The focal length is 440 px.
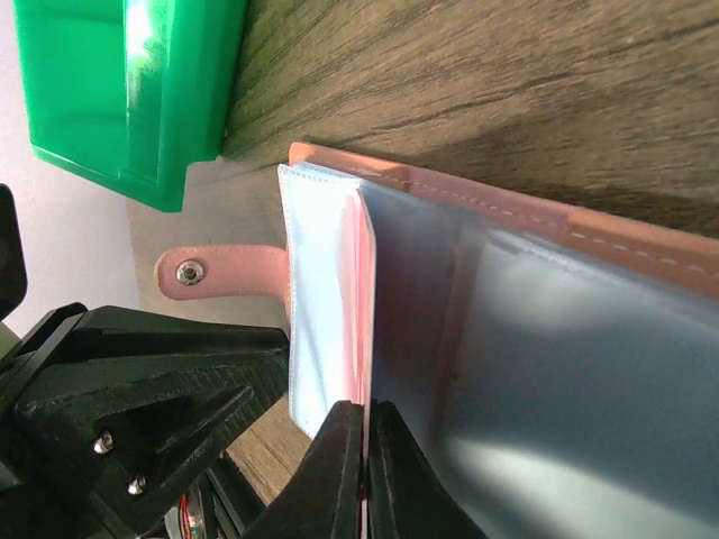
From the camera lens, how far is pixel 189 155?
188 mm

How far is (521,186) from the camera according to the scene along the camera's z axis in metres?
0.078

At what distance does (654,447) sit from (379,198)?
0.232 ft

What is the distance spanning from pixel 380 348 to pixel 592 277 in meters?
0.058

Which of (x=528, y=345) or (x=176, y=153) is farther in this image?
(x=176, y=153)

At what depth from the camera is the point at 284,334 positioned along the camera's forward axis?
17.0 cm

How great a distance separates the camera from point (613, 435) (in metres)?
0.068

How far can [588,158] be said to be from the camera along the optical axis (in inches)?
2.66

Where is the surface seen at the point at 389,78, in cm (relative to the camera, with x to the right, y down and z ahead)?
(0.8, -4.6, 10.5)

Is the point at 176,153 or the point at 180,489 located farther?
the point at 176,153

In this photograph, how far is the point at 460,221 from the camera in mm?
87

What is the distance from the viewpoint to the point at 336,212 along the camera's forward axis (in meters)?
0.116

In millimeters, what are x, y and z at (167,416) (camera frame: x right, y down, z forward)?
(-74, 57, 170)

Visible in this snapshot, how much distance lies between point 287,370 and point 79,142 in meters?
0.145

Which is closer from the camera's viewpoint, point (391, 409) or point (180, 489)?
point (391, 409)

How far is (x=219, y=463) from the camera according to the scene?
0.333 metres

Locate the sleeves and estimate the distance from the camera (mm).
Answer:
[320,292], 130 mm

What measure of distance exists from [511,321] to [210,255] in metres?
0.103
